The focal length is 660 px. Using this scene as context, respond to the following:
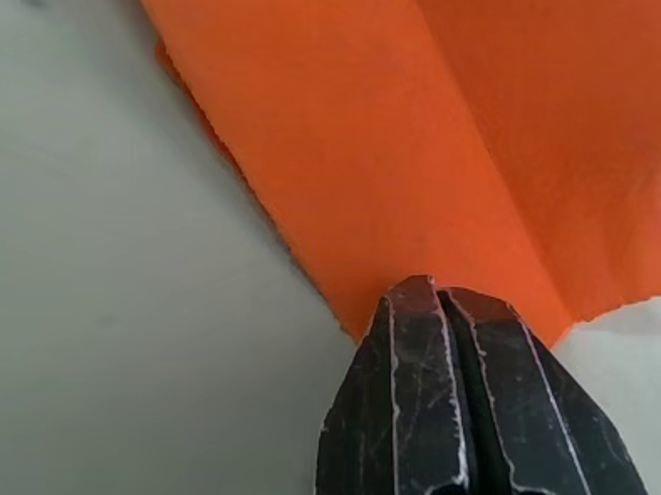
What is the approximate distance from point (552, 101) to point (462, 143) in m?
0.02

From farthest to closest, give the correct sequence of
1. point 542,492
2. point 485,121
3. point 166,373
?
point 485,121
point 166,373
point 542,492

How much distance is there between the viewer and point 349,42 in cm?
11.4

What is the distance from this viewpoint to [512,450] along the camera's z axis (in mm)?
60

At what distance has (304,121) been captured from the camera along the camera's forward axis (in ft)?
0.35

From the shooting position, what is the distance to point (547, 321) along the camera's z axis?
0.384ft

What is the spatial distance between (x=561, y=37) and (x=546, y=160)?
2.3 cm

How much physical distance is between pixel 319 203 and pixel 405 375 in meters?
0.04

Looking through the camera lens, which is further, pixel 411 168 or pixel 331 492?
pixel 411 168

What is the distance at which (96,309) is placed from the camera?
0.09m

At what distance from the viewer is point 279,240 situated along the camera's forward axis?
0.10 metres

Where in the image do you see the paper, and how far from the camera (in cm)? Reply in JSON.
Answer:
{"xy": [413, 46], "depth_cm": 11.9}

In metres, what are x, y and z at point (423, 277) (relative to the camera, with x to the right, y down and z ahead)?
(0.014, 0.004, 0.097)

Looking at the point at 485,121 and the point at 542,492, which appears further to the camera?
the point at 485,121

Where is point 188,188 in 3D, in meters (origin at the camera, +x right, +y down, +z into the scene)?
(-0.021, -0.009, 0.101)

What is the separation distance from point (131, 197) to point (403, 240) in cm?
4.1

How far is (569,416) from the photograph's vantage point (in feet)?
0.21

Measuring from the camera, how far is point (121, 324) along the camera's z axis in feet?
0.29
